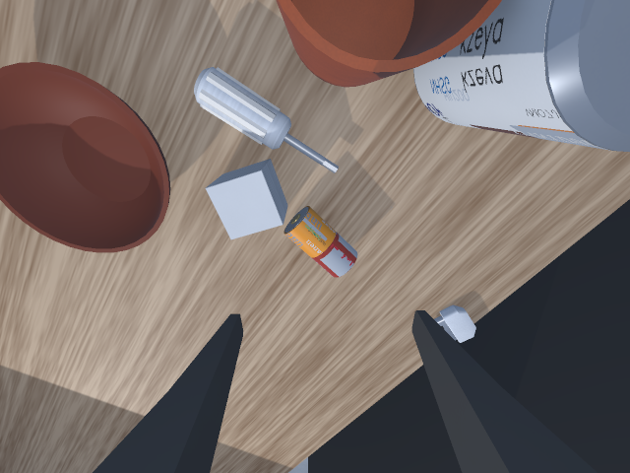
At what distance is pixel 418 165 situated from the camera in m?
0.186

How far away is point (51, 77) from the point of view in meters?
0.142

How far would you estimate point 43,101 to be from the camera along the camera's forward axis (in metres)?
0.156

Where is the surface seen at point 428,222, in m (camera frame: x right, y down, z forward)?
(0.085, -0.011, 0.205)

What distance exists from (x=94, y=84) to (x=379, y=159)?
0.531 feet

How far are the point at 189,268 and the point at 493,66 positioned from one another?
223 millimetres

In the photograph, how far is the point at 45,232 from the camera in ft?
0.566

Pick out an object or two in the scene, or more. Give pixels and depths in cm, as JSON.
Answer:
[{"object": "plug", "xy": [457, 323], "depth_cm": 23.4}, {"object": "bowl", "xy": [78, 161], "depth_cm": 18.1}, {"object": "block", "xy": [249, 199], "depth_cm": 16.0}, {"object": "can", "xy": [539, 73], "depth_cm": 7.3}, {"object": "screwdriver", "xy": [249, 112], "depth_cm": 15.2}, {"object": "battery", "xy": [321, 242], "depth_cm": 18.4}]

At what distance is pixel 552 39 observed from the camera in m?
0.067

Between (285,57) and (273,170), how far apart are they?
2.56 inches

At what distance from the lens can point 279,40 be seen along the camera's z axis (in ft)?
0.509

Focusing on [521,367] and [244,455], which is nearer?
[244,455]

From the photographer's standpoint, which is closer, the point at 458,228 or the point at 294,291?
the point at 458,228

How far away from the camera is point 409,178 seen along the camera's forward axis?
0.190 meters

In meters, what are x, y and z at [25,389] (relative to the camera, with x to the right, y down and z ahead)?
(-0.305, 0.161, 0.289)

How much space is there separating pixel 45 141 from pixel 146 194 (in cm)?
6.3

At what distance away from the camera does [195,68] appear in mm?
161

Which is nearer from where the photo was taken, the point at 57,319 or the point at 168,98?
the point at 168,98
